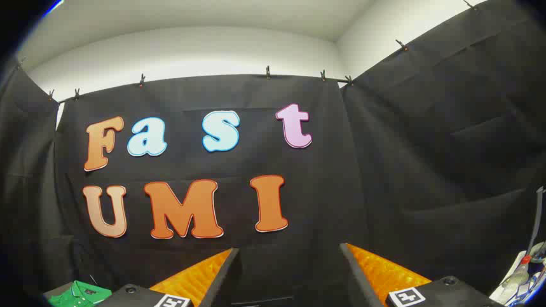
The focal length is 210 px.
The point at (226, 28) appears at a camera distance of 1.52 m.
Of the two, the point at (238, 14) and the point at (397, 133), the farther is the point at (238, 14).
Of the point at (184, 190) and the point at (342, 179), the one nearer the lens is the point at (184, 190).
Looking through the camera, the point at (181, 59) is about 1.26 m away.
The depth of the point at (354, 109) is 1.26 m.
